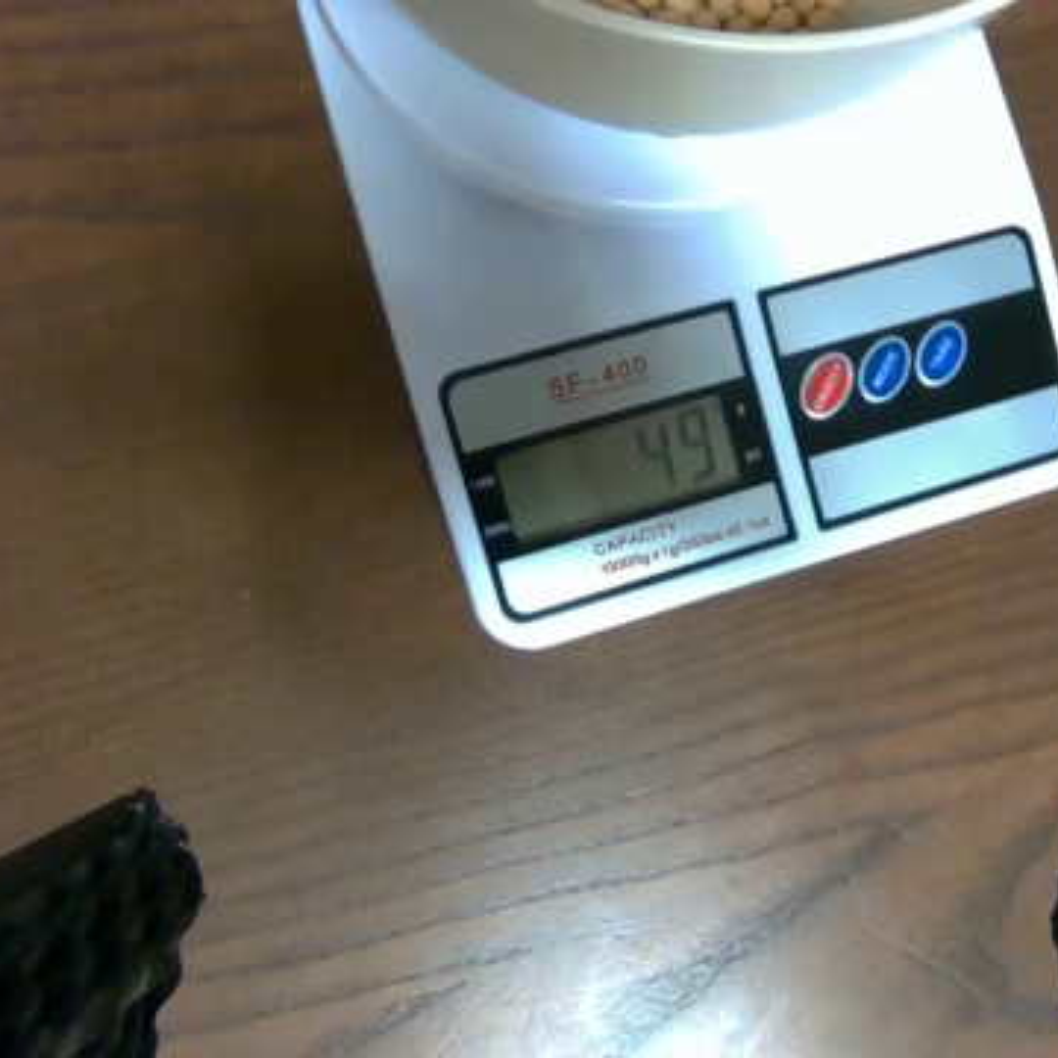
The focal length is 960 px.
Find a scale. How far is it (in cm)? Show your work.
Location: (733, 327)
Edges: (391, 333), (1021, 150)
Size in the image = sqrt((1021 - 391)**2 + (333 - 150)**2) = 656 px
Actual size ~ 15.0 cm
Depth = focal length * actual size / size in the image = 960 * 15.0 / 656 = 22.0 cm
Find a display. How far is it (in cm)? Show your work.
Location: (609, 471)
Edges: (507, 501), (731, 437)
Size in the image = sqrt((731 - 507)**2 + (501 - 437)**2) = 233 px
Actual size ~ 5.1 cm
Depth = focal length * actual size / size in the image = 960 * 5.1 / 233 = 21.0 cm
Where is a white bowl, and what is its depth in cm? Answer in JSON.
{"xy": [642, 74], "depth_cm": 14.1}
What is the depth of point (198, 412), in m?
0.215
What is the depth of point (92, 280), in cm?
21.4
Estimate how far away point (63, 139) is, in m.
0.216
